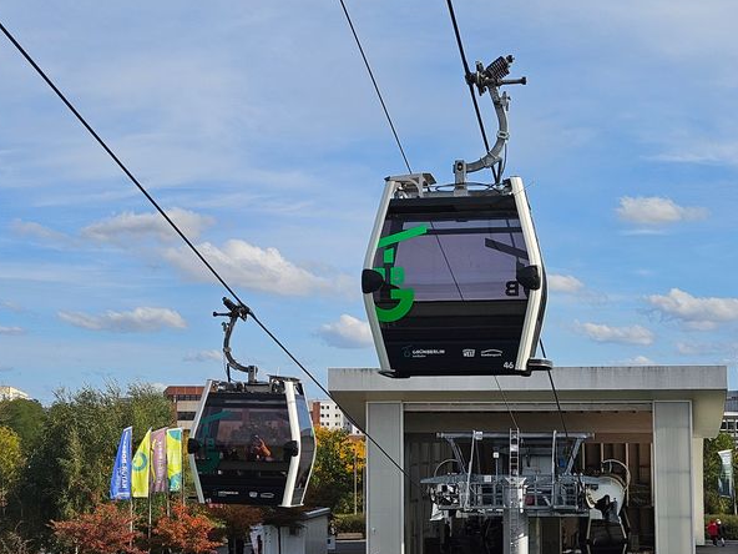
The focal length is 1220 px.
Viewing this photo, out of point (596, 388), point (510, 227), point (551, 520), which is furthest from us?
point (551, 520)

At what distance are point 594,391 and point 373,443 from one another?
7258 millimetres

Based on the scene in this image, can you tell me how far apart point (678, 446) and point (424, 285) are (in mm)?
26040

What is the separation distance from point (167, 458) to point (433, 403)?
31.3 feet

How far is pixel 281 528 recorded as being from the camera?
165 feet

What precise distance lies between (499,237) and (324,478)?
67.4m

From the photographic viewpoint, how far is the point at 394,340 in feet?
44.1

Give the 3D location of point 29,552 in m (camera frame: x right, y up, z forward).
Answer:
(-16.54, -13.40, 59.73)

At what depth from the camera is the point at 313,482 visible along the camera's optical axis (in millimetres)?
74784

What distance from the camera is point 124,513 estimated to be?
119ft

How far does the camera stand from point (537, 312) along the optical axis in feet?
42.4

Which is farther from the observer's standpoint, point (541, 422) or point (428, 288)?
point (541, 422)

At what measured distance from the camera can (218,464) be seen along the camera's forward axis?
69.0 ft

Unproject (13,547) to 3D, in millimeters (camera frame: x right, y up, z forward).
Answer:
(-16096, -12216, 55496)

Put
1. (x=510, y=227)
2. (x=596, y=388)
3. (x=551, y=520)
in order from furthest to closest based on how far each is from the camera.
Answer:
(x=551, y=520) > (x=596, y=388) > (x=510, y=227)

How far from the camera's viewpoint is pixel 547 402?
1521 inches

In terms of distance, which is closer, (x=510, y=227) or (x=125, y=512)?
(x=510, y=227)

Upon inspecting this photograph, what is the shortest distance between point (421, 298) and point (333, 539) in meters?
48.8

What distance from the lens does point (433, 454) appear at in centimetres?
5465

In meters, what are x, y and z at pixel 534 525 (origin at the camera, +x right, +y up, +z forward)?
(5.46, -8.23, 40.08)

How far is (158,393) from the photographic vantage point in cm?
7138

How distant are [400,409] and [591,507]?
744cm

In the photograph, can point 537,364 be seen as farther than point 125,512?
No
